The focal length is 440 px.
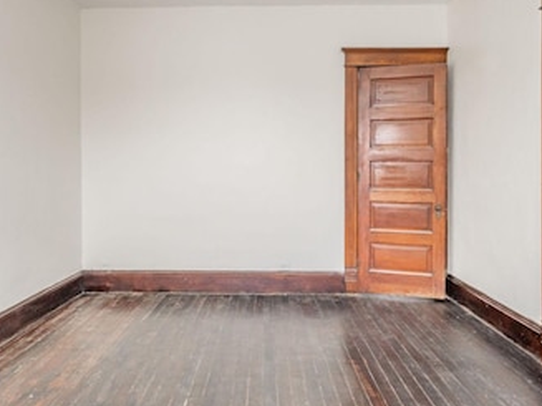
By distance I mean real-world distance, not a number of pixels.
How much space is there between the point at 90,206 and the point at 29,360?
205 centimetres

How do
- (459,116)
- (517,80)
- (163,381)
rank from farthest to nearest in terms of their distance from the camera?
(459,116) > (517,80) > (163,381)

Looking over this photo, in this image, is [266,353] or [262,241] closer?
[266,353]

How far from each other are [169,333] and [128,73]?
109 inches

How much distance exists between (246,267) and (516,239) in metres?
2.51

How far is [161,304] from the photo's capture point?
14.1ft

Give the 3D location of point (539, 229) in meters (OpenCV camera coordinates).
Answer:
(1.84, 0.18, 3.18)

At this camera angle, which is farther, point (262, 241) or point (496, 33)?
point (262, 241)

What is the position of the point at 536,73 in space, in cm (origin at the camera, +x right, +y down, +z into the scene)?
(183, -90, 314)

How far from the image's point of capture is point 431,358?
315 cm

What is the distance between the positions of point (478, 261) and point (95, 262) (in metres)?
3.79

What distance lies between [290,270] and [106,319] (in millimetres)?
1883

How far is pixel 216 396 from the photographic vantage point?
257 cm

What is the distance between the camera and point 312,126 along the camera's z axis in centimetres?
470

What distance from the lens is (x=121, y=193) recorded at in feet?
15.5

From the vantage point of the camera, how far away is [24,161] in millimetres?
3551

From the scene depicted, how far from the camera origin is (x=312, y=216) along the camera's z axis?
4747mm

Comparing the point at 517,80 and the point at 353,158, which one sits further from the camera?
the point at 353,158

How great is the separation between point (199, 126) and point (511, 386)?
3477 mm

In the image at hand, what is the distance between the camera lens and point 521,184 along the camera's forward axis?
3.38 meters

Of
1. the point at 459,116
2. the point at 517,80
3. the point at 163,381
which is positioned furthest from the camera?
the point at 459,116

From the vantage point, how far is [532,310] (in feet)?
10.7

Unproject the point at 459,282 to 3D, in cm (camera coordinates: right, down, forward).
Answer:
(178, 75, 436)
